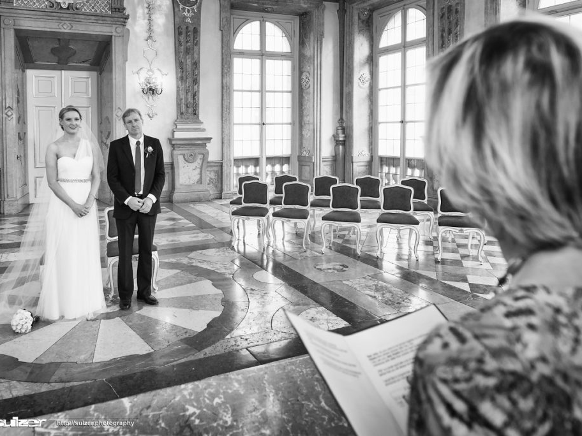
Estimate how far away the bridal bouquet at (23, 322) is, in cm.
381.6
